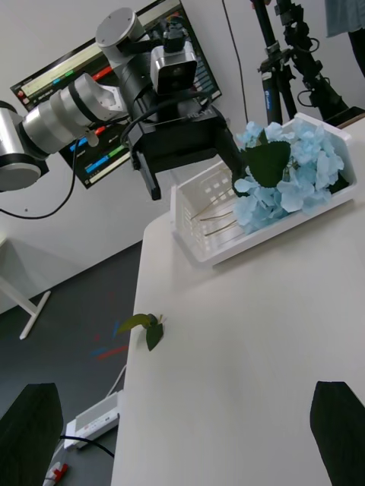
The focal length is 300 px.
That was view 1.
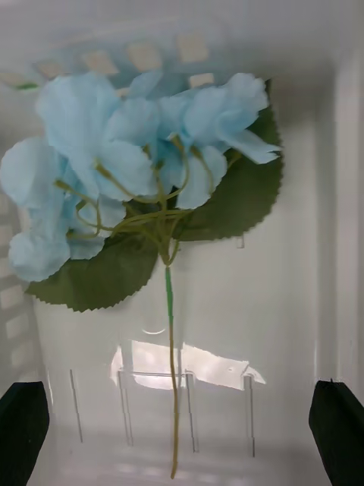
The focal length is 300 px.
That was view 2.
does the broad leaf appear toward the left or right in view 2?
left
